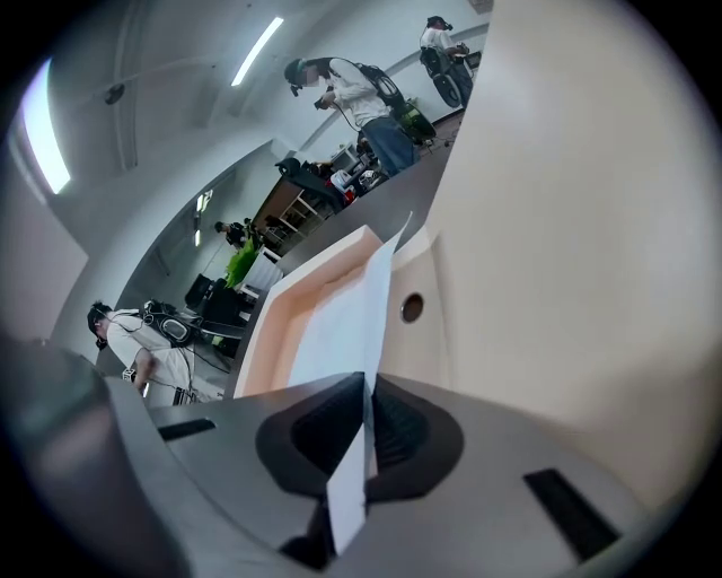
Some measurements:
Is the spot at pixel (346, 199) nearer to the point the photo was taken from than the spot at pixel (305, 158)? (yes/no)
yes
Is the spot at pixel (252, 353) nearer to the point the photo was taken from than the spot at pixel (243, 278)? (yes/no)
yes
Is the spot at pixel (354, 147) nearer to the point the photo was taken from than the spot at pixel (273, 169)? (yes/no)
yes
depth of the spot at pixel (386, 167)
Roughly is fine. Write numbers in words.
one hundred twenty-eight centimetres
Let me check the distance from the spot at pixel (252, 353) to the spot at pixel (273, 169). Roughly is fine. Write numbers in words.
five hundred forty centimetres
